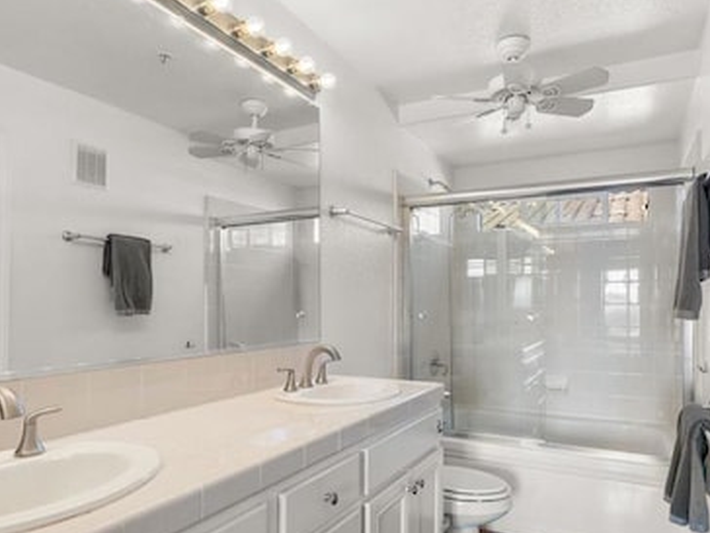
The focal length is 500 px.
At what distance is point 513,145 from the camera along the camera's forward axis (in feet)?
11.8

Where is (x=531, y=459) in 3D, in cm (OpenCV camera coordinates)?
(94, 104, 257)

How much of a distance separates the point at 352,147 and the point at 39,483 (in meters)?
1.97

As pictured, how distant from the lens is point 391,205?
9.66ft

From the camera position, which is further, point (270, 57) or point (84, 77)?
point (270, 57)

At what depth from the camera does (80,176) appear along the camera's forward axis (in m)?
1.36

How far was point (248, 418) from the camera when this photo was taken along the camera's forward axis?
4.74 ft

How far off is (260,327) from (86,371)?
71cm

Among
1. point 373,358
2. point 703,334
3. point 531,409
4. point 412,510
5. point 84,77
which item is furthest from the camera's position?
point 531,409

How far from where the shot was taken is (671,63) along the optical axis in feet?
8.19

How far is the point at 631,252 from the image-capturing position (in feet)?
10.4

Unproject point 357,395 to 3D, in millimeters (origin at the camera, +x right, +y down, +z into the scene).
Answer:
(13, 540, 2018)

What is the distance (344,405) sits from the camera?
1620 mm

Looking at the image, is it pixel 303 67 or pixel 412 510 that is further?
pixel 303 67

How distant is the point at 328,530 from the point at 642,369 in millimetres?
2644

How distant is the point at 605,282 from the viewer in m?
3.22

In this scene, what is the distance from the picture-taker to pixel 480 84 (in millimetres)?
2842

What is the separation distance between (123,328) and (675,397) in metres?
2.96

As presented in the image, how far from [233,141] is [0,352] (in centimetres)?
105

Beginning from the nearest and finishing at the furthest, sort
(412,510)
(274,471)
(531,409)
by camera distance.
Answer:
(274,471), (412,510), (531,409)

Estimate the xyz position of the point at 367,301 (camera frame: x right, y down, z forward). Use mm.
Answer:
(69, 201, 2664)

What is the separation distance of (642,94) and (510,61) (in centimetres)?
84

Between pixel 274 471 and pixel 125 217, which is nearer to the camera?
pixel 274 471
